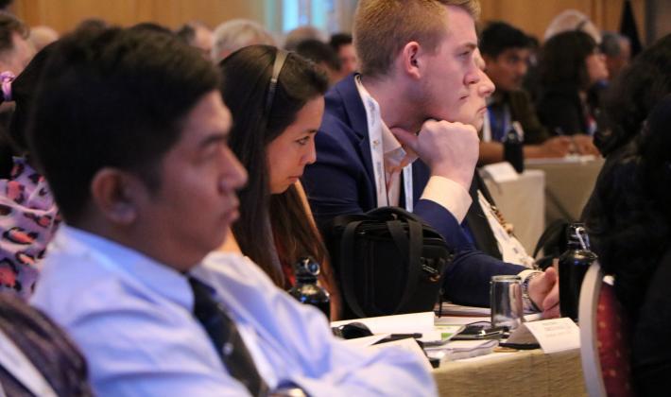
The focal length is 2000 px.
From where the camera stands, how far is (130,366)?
6.77ft

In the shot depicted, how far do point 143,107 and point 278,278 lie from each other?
6.58 feet

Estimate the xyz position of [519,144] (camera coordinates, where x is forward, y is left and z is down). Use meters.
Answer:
(10.47, -0.96, -0.28)

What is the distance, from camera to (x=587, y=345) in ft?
10.7

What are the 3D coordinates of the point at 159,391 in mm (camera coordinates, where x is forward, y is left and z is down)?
(2077, 183, 201)

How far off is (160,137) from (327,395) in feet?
1.40

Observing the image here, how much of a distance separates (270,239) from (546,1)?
1673cm

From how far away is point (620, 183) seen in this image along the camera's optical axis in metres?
3.29

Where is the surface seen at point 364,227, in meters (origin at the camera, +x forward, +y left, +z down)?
(4.72, -0.07, 0.07)

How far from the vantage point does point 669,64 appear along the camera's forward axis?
235 inches

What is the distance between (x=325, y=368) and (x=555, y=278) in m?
1.98

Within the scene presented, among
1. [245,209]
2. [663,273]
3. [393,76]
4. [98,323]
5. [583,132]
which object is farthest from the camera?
[583,132]

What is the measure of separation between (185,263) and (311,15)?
14842 millimetres

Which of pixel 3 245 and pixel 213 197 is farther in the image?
pixel 3 245

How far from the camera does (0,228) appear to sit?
474cm

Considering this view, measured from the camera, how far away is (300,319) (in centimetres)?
259

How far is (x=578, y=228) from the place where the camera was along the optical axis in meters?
4.53

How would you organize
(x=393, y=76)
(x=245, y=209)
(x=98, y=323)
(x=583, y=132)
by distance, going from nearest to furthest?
1. (x=98, y=323)
2. (x=245, y=209)
3. (x=393, y=76)
4. (x=583, y=132)

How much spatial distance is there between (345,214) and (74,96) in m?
2.82

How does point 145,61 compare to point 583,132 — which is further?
point 583,132

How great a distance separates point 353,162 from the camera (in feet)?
17.1

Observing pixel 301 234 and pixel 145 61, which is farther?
pixel 301 234

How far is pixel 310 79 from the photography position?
449cm
